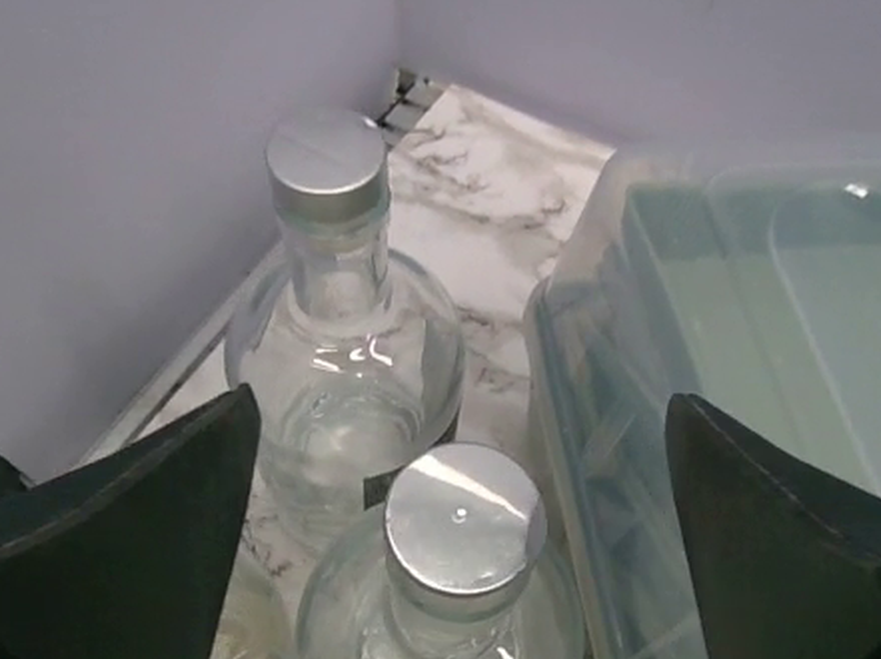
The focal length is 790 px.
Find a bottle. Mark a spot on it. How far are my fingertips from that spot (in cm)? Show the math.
Where the fingertips would meet: at (460, 412), depth ≈ 14.9 cm
Bottle: at (438, 632), depth ≈ 17.0 cm
Forward = object depth - fingertip depth = 17.0 - 14.9 = 2.1 cm
Right of the fingertips ≈ -0.6 cm
Down from the fingertips ≈ 5.1 cm
Straight-line distance = √(forward² + right² + down²) = √(2.1² + (-0.6)² + 5.1²) = 5.5 cm
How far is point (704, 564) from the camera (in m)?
0.12
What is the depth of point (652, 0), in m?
0.48
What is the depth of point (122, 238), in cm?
39.3
